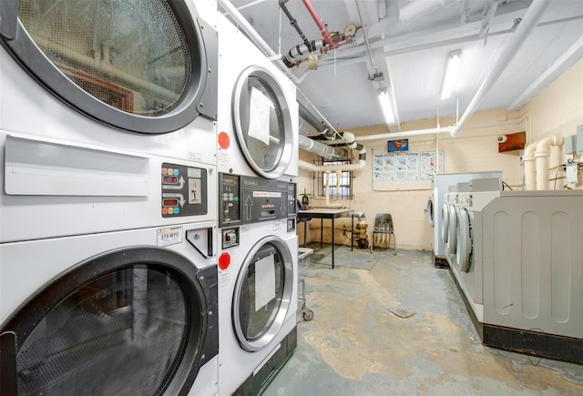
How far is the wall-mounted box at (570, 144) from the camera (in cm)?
264.6
